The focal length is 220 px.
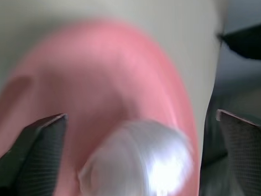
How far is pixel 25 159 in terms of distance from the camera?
0.059m

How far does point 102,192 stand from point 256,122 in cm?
9.0

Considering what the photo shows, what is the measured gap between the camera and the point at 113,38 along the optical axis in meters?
0.174

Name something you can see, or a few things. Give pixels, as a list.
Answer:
- white wad (136, 164)

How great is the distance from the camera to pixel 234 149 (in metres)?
0.091

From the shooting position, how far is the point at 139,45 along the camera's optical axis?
7.86 inches

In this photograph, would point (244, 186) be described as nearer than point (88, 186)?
Yes

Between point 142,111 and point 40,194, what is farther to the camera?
point 142,111

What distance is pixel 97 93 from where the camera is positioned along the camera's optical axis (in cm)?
15.1

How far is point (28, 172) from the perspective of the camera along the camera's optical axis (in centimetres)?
6.0

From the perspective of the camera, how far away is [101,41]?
16.2cm

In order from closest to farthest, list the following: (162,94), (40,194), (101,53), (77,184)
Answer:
(40,194), (77,184), (101,53), (162,94)

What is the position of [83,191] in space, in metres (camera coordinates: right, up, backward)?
(-0.027, -0.054, -0.124)

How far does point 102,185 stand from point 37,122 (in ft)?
0.207

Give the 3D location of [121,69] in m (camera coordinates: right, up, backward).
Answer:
(-0.007, 0.023, -0.174)

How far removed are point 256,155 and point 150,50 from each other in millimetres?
154

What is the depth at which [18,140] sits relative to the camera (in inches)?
2.65

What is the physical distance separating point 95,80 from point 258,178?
0.109m
